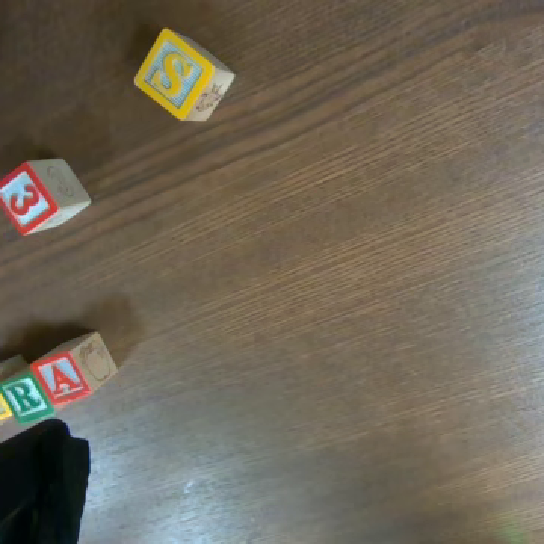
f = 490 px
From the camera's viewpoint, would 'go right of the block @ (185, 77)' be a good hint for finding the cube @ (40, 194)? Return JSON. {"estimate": "no"}
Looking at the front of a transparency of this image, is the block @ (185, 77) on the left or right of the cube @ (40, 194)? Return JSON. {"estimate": "right"}
